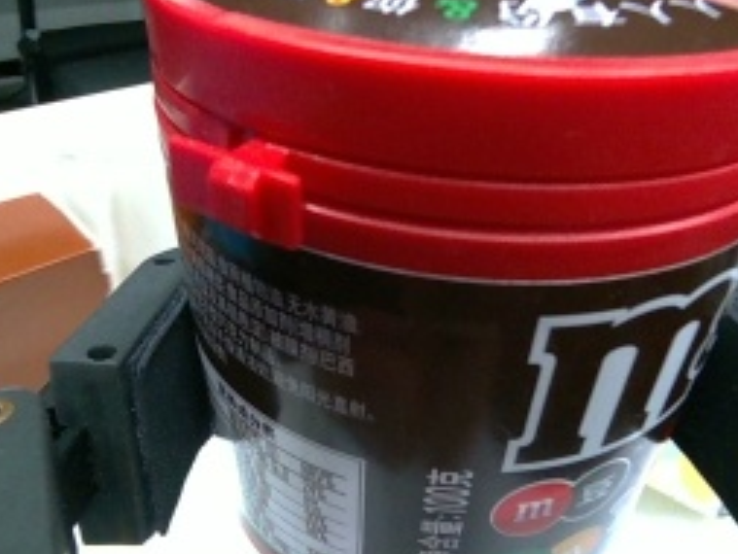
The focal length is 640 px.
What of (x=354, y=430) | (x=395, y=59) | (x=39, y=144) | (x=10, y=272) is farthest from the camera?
(x=39, y=144)

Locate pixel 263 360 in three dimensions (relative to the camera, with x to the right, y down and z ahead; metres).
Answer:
(-0.010, 0.008, 0.064)

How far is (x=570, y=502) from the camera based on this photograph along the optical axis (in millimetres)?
69

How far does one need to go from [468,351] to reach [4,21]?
179.3 centimetres

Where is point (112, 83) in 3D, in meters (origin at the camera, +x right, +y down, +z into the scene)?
(-0.420, -0.318, 1.051)

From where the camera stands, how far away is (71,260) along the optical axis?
0.218 meters

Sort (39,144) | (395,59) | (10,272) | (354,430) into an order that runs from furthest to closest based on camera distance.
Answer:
(39,144)
(10,272)
(354,430)
(395,59)

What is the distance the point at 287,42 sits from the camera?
0.044m

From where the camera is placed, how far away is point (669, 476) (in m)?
0.221

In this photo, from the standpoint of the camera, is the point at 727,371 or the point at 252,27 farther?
the point at 727,371

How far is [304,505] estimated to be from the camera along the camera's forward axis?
74mm

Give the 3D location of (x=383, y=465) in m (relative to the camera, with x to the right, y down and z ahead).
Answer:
(0.002, 0.019, 0.065)

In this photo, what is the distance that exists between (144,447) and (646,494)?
202 mm

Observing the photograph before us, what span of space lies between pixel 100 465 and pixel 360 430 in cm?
3.3

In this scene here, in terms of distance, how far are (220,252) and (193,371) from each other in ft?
0.115

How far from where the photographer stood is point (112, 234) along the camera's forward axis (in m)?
0.264

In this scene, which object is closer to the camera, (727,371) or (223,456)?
(727,371)

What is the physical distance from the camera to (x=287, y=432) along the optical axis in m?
0.068

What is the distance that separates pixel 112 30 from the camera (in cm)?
122.2

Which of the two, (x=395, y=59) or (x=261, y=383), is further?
(x=261, y=383)

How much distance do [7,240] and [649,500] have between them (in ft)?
0.796

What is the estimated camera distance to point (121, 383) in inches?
2.76

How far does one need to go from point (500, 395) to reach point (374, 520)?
2.4 cm
